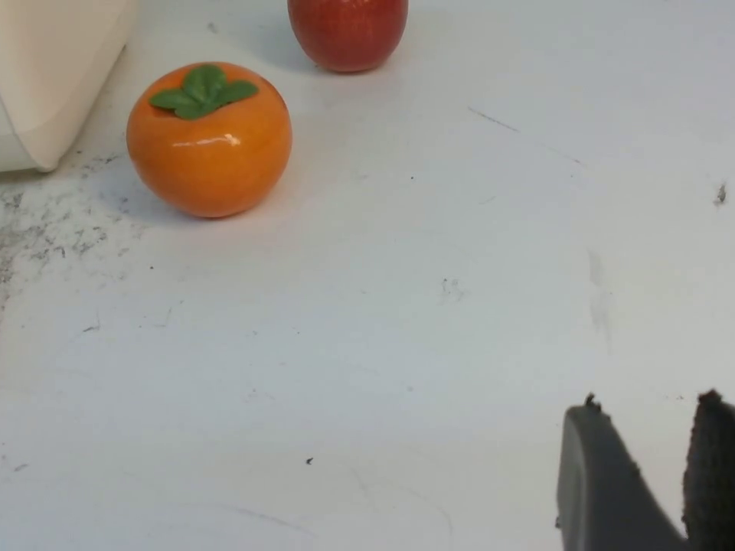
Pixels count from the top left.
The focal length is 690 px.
the point at column 654, row 193 depth from viewpoint - 371 mm
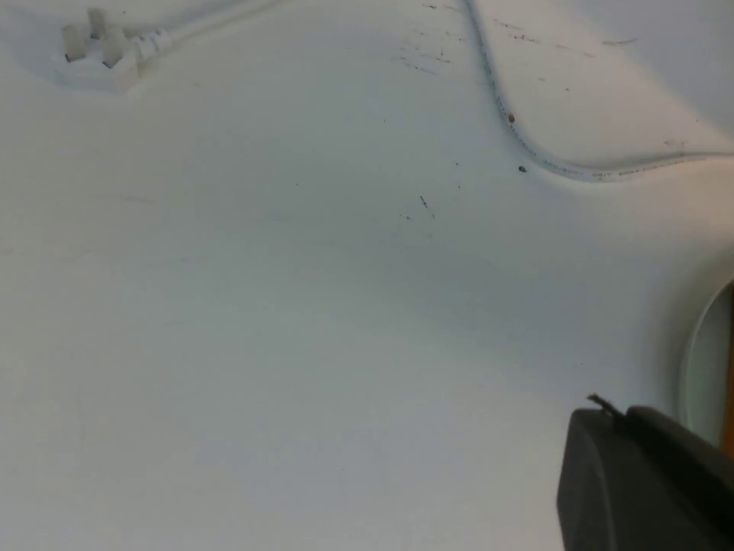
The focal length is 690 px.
the point at column 527, row 86 depth from viewpoint - 401 mm
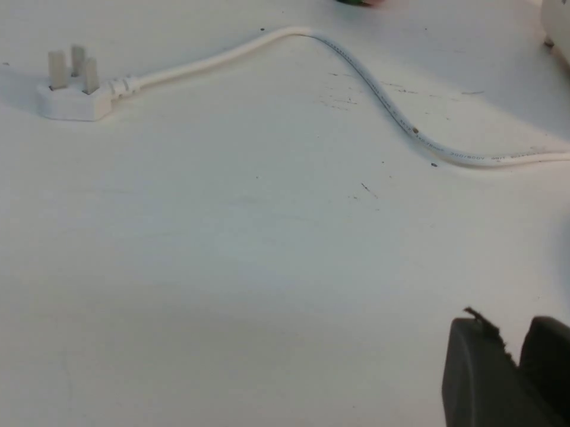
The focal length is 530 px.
the point at column 210, row 359 depth from viewpoint - 220 mm
